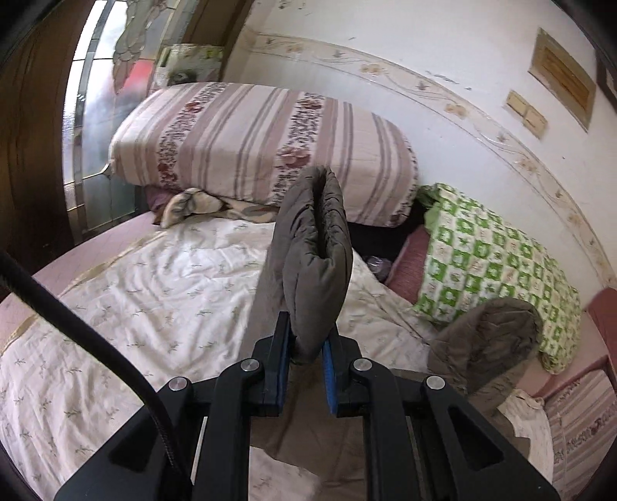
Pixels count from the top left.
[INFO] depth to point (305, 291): 10 cm
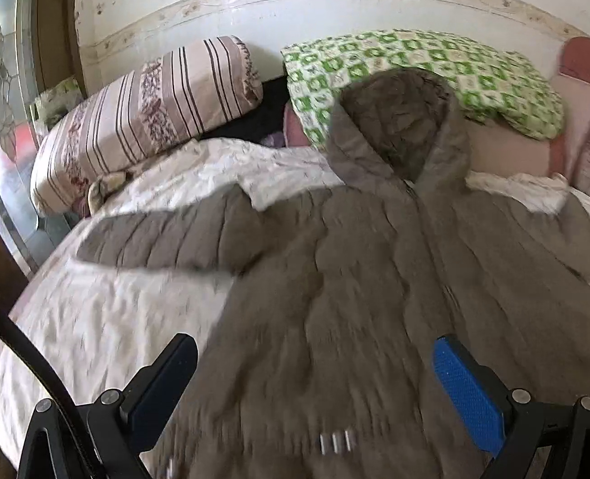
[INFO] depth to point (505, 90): 41 cm
